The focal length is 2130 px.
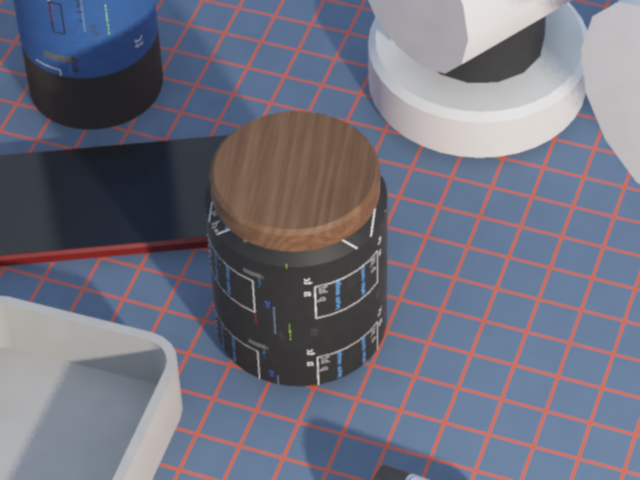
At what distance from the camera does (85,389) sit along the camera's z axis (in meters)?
1.056

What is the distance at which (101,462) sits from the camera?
3.366ft

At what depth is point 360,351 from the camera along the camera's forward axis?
1.048 metres

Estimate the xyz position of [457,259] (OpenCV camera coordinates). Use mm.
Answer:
(72, 10, 1110)

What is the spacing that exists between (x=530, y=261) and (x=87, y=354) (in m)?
0.235

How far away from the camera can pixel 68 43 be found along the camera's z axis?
113.0 centimetres

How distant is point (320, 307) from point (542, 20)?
23.2cm

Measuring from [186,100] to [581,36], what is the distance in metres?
0.222

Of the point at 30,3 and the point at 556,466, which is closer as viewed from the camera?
the point at 556,466

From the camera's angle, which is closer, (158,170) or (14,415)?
(14,415)

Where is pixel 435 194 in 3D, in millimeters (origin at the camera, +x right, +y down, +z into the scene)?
(62, -24, 1141)

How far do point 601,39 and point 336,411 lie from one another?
0.300 metres

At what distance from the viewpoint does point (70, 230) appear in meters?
1.118

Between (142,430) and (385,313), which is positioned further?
(385,313)

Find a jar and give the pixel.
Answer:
[298, 247]

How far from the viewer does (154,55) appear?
1.172m

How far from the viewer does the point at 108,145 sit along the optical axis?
117.0cm

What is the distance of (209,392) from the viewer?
1.056m
